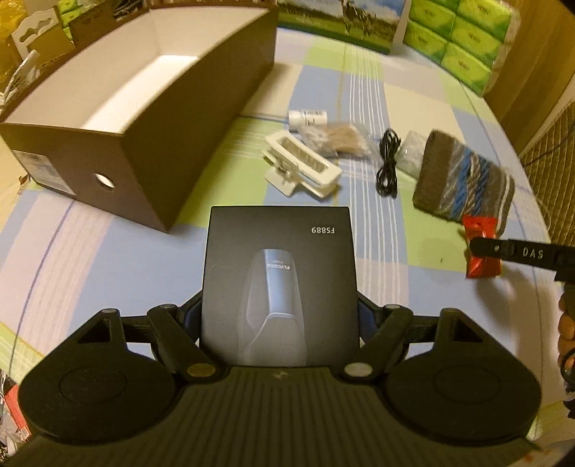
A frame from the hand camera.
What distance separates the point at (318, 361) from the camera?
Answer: 0.110 m
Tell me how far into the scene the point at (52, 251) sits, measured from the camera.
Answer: 0.205 m
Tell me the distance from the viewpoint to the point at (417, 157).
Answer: 0.286 m
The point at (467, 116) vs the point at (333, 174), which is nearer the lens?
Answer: the point at (333, 174)
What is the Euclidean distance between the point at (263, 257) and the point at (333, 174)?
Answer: 0.152 m
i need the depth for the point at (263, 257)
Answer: 0.126 m
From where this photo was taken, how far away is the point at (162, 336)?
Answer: 0.075 m
